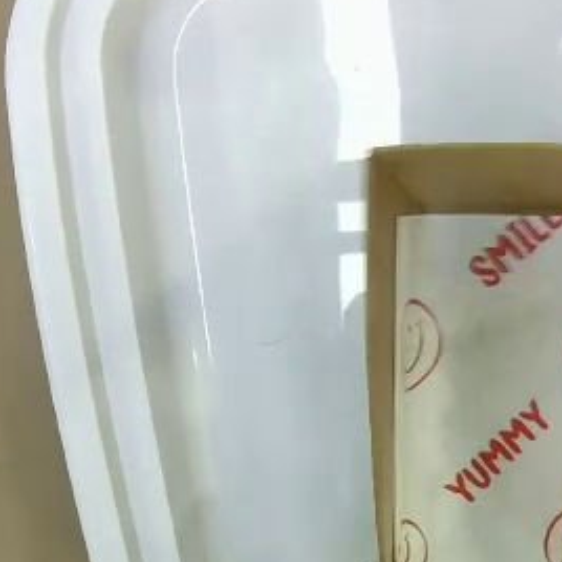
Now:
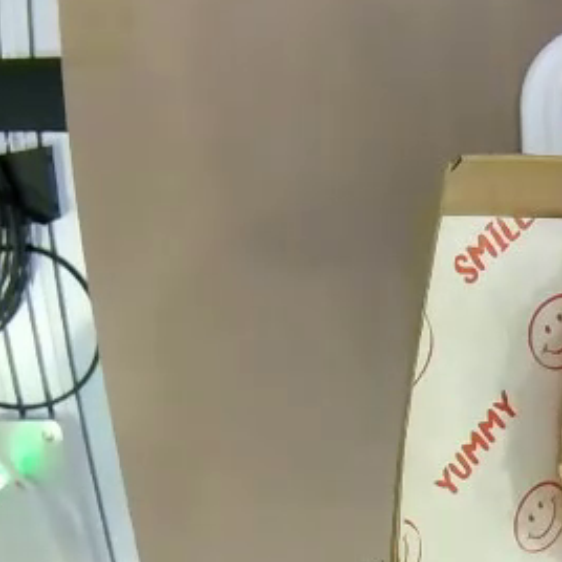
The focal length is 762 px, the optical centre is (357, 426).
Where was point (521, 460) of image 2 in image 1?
moved
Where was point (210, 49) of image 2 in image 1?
out of view
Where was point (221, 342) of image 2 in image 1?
out of view
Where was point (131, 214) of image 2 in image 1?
out of view
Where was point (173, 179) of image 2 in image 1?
out of view
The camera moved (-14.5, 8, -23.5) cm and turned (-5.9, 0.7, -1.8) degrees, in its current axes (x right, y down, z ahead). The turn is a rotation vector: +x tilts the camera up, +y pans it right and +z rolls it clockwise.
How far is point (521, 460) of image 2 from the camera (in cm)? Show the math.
Match in image 1: it moved, so can't triangulate
Estimated depth ≈ 15.7 cm
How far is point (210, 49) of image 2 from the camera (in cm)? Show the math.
Match in image 1: out of view, so can't triangulate
Estimated depth ≈ 37.3 cm
